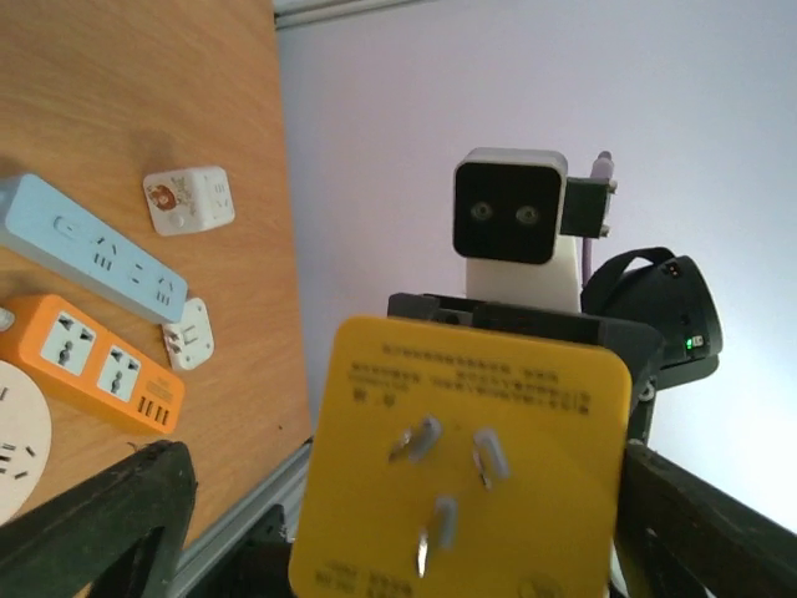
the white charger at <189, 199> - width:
7.4 cm
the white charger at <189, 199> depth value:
43.8 cm
